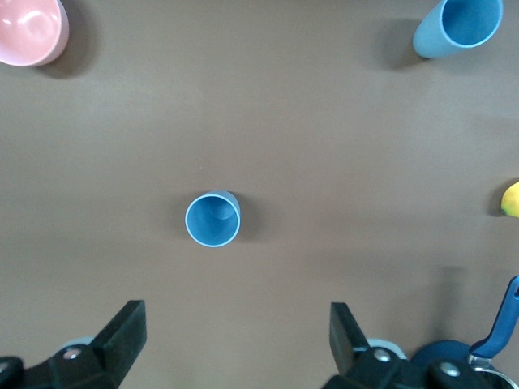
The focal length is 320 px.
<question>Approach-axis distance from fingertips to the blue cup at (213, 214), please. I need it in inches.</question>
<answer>15.2 inches</answer>
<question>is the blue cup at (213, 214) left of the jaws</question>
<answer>yes</answer>
